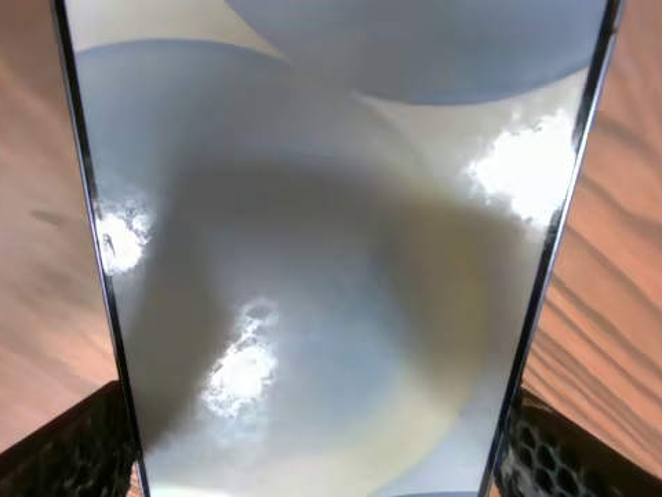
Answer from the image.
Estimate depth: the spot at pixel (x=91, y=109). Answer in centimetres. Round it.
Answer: 7
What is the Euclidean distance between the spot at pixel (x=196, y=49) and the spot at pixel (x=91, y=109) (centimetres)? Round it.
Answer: 2
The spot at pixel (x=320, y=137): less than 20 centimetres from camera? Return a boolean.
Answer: true
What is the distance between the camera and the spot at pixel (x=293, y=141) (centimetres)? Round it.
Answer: 7
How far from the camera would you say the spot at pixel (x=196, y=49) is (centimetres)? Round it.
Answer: 6
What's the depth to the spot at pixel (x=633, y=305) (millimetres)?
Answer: 161
